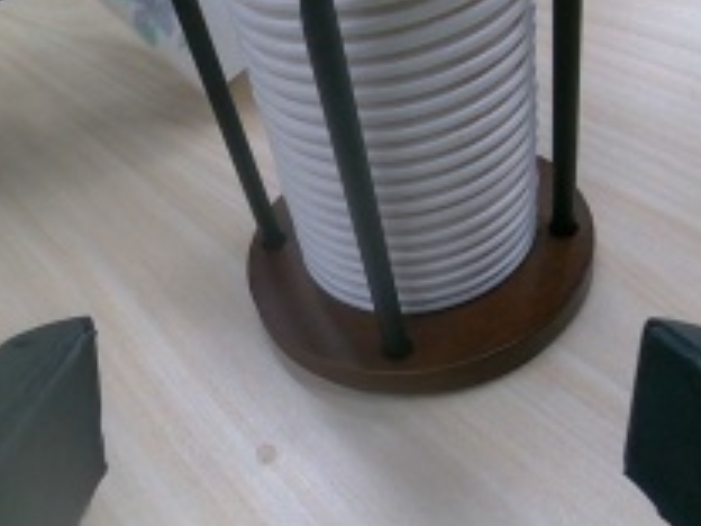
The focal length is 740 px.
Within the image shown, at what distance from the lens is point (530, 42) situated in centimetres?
17.7

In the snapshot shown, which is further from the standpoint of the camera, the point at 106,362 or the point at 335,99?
the point at 106,362

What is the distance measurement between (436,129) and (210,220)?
0.13 m

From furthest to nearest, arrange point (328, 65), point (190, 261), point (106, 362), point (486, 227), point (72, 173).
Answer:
point (72, 173)
point (190, 261)
point (106, 362)
point (486, 227)
point (328, 65)

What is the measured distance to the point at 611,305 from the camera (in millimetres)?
214

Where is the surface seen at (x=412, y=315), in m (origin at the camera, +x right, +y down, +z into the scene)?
(0.017, 0.015, 0.208)

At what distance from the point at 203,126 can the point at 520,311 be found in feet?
0.58

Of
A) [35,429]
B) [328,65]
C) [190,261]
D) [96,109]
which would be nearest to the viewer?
[35,429]

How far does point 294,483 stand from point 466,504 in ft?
0.15

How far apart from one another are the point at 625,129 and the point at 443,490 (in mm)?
151

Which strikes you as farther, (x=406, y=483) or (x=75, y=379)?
(x=406, y=483)

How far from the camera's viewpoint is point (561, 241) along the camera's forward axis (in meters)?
0.22

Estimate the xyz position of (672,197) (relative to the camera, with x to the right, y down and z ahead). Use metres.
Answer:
(0.101, -0.020, 0.240)

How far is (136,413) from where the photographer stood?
218 millimetres

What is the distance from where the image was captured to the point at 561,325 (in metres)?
0.21

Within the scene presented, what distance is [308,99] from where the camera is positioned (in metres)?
0.17

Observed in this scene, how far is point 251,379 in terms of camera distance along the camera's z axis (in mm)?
219

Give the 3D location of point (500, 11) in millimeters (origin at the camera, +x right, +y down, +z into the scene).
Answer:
(32, -53, 162)

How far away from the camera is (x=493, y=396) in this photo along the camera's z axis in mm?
200

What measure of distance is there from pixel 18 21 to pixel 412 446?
0.39 meters

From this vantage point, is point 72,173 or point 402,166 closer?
point 402,166

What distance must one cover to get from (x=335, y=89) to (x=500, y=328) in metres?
0.09

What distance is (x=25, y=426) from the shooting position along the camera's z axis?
7.1 cm
